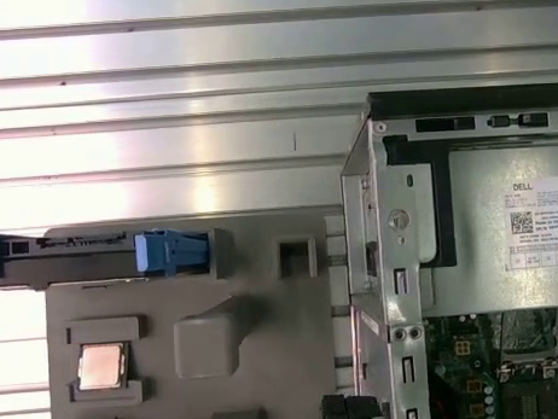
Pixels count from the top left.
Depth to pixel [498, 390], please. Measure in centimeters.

~33.9 cm

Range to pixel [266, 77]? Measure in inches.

~15.4 in

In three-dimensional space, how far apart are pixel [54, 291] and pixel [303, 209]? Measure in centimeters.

~20.1 cm

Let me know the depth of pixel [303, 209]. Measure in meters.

~0.381 m

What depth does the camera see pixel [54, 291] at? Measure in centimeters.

~37.6 cm

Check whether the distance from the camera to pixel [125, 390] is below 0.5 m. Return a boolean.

true

